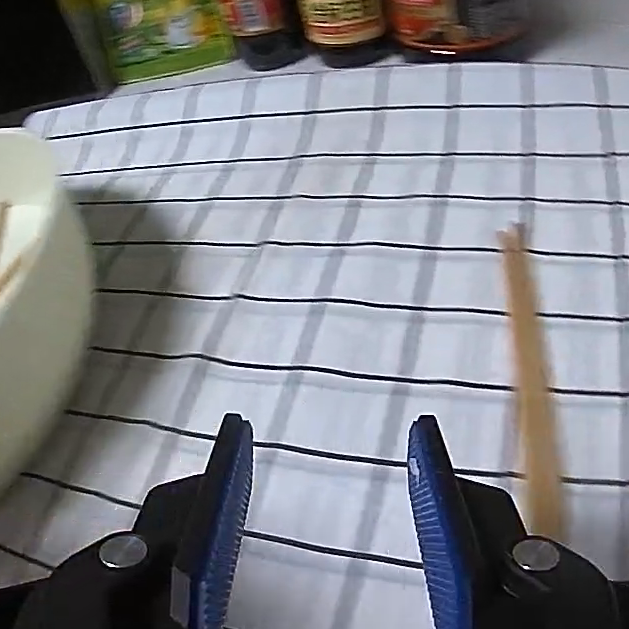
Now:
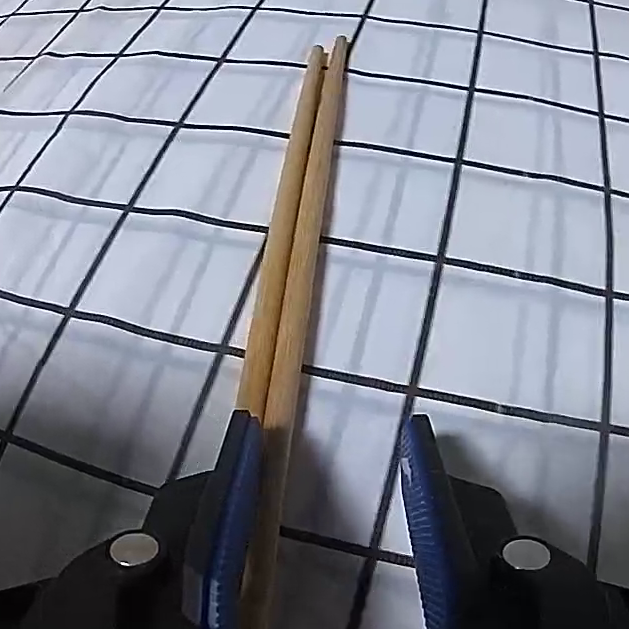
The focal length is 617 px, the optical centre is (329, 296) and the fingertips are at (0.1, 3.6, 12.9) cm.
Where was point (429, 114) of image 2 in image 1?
[589, 282]
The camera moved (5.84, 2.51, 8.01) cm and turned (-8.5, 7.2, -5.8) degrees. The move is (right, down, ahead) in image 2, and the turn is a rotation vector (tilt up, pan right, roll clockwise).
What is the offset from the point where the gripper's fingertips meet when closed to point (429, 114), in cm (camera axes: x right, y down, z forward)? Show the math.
Match in image 1: (589, 282)
Lens distortion: too large to triangulate
Depth by eye ≈ 19.7 cm
Right of the camera ≈ 3.3 cm
Down from the camera ≈ -6.0 cm
From the fingertips = (right, down, depth) - fingertips = (3.3, -6.0, 19.7) - (0.1, 3.6, 12.9) = (3.2, -9.6, 6.8) cm
Between the fingers? no
